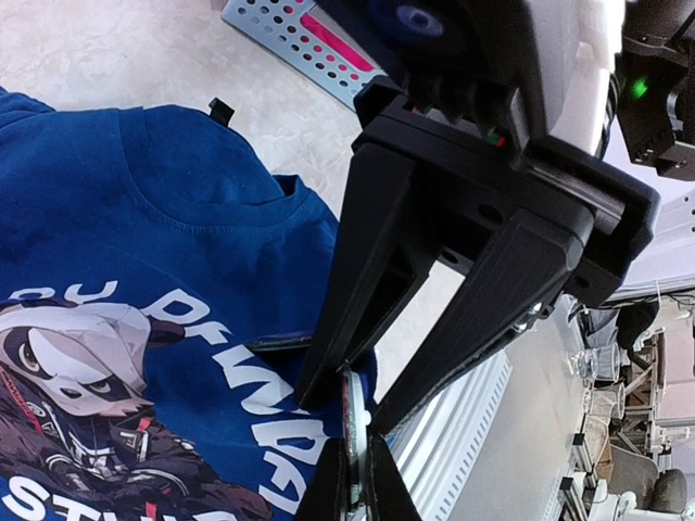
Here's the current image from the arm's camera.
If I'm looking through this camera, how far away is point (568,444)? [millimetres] I'd say 638 millimetres.
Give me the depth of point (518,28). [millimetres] Looks like 41 millimetres.
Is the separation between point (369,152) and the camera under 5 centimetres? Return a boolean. False
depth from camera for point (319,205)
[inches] About 11.1 inches.
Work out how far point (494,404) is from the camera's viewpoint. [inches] Roughly 17.7 inches from the viewpoint.
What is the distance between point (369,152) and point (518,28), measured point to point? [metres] I'd say 0.062 metres.
